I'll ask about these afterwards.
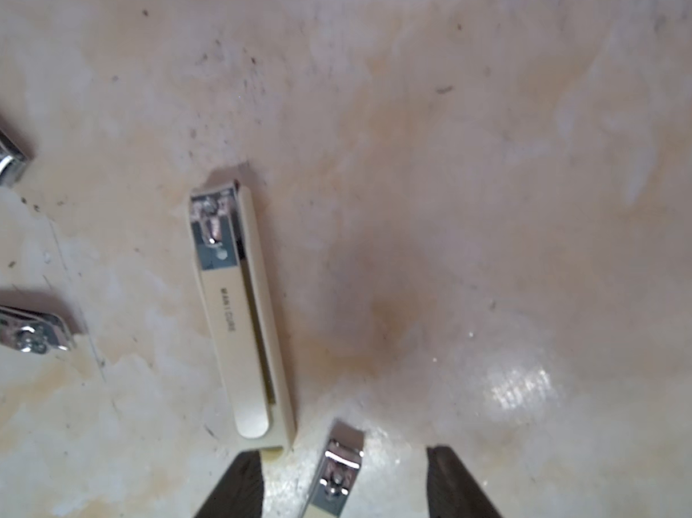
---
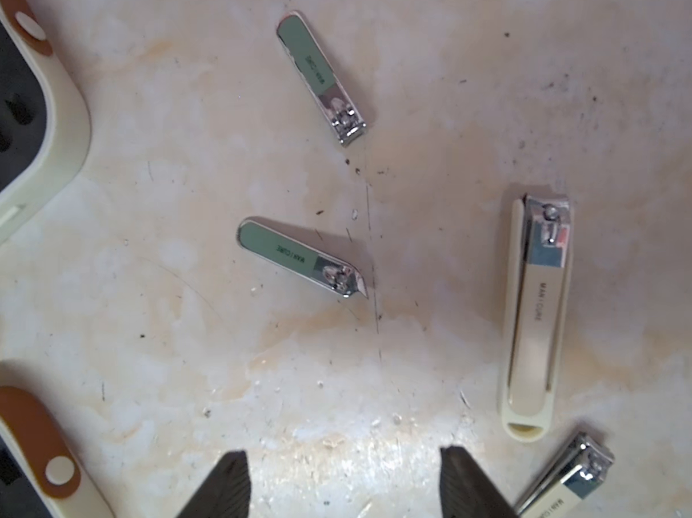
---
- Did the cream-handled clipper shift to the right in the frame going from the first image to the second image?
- yes
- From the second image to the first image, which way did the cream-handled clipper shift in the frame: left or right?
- left
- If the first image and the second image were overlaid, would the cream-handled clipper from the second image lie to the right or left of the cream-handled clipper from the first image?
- right
